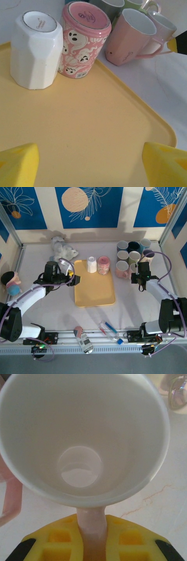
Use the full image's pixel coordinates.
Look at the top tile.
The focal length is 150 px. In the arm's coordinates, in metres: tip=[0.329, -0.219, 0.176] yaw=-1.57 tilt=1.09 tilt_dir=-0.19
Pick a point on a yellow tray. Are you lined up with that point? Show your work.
Yellow tray: at (80, 129)
Going straight down, the gripper lands at: (53, 178)
Offset right in the picture ≈ 0.037 m
Offset up in the picture ≈ 0.077 m
Picture right, in the arm's axes = (cos(yaw), sin(yaw)) = (cos(-1.57), sin(-1.57)) = (0.001, -1.000)
Picture up, in the arm's axes = (-sin(yaw), cos(yaw)) = (1.000, 0.001)
Move = offset right * picture right + offset up * picture up = 0.037 * (0.001, -1.000) + 0.077 * (1.000, 0.001) = (0.077, -0.037) m
Goal = tip + move = (0.329, -0.219) + (0.077, -0.037) = (0.406, -0.256) m
Distance to move = sqrt(0.077^2 + (-0.037)^2) = 0.085 m
Lined up (within 0.02 m)? 0.085 >= 0.02, so no
